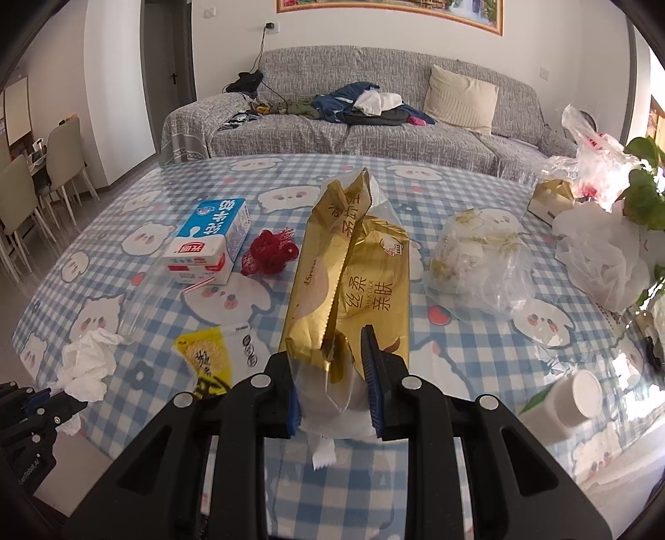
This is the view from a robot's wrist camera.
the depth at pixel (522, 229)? 34.0cm
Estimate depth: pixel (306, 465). 13.1cm
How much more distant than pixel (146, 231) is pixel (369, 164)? 16.5cm
